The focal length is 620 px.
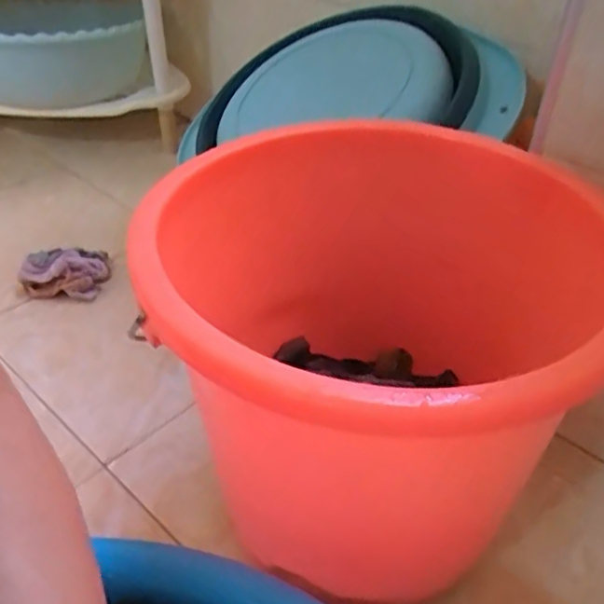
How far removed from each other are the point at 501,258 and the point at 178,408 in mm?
365

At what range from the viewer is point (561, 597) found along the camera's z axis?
512mm

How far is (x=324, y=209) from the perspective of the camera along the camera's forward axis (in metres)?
0.60

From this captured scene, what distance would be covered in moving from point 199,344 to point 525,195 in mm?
303

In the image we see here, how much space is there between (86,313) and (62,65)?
1.614 ft

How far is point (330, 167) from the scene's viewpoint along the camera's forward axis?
56.0 cm

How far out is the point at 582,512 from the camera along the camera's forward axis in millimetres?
569

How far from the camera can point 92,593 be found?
267 mm

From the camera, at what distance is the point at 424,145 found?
1.669ft

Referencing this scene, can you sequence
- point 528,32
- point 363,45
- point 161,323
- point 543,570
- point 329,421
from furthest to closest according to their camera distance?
point 363,45
point 528,32
point 543,570
point 161,323
point 329,421

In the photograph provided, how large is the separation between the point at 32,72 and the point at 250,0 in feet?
1.27

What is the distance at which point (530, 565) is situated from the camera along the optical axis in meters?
0.53

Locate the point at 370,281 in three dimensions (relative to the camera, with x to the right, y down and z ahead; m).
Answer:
(0.071, -0.021, 0.642)

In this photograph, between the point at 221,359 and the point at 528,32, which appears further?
the point at 528,32

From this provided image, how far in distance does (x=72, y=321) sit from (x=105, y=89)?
488 mm

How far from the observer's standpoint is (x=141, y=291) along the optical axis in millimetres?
343

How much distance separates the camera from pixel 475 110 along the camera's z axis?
703 mm

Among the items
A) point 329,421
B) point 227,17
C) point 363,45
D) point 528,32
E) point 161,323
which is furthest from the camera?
point 227,17

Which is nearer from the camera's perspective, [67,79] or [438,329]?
[438,329]

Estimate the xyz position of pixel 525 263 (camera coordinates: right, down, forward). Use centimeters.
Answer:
(19.5, -3.4, 53.8)

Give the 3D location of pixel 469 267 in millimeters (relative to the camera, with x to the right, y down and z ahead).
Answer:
(160, -33, 588)

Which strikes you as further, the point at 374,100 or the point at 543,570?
the point at 374,100

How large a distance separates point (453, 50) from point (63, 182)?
2.310ft
